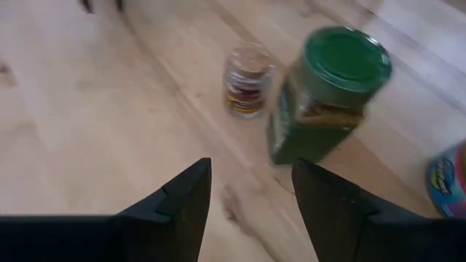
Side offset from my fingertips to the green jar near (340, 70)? 4.2 cm to the right.
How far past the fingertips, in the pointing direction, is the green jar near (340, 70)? ~2.0 cm.
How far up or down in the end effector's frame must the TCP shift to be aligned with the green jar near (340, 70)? 4.3 cm up.
